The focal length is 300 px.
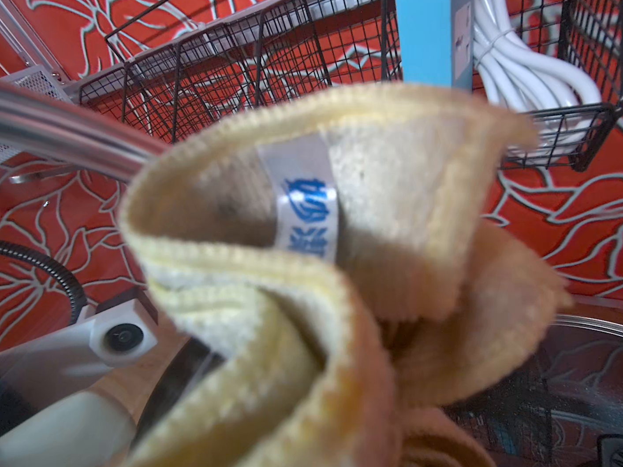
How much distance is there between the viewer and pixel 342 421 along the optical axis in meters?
0.054

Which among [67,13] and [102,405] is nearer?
[102,405]

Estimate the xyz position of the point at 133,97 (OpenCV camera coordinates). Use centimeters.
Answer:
(-30.7, -22.4, 55.6)

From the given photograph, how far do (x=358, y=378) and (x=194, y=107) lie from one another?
0.534 metres

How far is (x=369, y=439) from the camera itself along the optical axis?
56 millimetres

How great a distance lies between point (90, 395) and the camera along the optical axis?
150mm

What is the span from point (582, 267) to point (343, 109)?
1.510 ft

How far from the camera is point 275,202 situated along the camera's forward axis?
7.6 cm

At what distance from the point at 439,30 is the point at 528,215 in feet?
0.954

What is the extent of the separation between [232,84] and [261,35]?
0.119 metres

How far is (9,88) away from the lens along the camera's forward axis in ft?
0.279

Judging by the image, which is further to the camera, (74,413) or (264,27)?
(264,27)

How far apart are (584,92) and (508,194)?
237 millimetres

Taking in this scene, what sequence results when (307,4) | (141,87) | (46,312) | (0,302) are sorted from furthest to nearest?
1. (46,312)
2. (0,302)
3. (141,87)
4. (307,4)

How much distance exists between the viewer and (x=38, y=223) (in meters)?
0.651

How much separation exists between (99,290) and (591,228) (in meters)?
0.926

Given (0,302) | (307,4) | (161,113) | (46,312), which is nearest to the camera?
(307,4)

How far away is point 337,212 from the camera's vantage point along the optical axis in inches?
2.91

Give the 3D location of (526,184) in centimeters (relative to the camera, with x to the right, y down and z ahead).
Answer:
(25.9, -5.6, 32.9)

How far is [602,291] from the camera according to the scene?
358mm

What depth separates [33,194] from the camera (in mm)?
645

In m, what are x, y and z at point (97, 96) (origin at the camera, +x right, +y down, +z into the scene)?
(-0.382, -0.232, 0.580)

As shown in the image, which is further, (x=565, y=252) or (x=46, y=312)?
(x=46, y=312)
